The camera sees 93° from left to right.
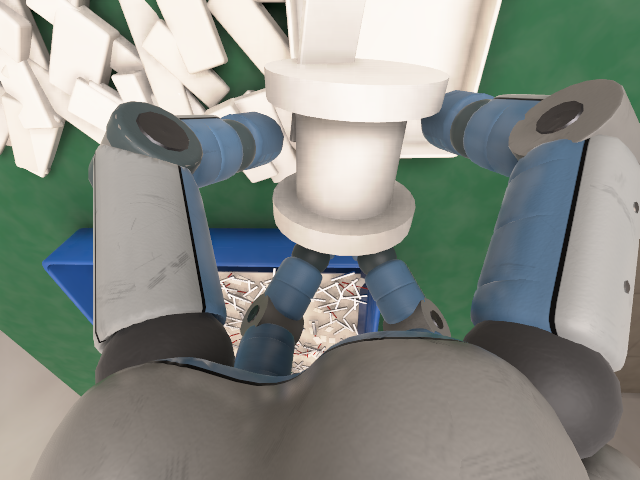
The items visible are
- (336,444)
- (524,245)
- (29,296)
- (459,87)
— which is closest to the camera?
(336,444)

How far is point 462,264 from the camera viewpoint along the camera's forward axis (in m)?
0.54

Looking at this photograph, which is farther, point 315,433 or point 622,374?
point 622,374

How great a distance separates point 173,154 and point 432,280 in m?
0.57

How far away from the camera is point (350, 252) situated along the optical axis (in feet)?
0.40

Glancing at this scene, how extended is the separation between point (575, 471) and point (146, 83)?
0.46 m

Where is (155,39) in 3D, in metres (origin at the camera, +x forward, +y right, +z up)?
(0.334, -0.182, 0.222)

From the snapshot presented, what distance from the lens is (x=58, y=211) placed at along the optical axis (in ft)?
1.71

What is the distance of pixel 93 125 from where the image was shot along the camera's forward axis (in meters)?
0.41

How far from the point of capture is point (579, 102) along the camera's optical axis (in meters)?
0.06

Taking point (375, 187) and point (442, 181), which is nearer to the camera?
point (375, 187)

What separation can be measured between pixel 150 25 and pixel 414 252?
1.584ft

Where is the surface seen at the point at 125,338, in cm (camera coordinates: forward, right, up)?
(4.9, -3.2, -1.6)

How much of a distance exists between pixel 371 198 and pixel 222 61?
1.035 feet

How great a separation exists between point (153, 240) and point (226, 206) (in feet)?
1.50

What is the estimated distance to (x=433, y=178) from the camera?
44.1cm

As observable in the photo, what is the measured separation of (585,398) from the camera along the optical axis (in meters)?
0.04

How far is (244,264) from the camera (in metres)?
0.45

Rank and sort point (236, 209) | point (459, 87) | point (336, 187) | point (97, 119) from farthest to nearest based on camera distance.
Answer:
point (236, 209) > point (97, 119) > point (459, 87) > point (336, 187)

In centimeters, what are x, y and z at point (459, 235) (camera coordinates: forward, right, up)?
(50.3, 23.2, 0.7)

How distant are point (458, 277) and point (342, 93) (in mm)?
553

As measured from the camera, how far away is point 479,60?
311mm

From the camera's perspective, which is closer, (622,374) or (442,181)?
(442,181)
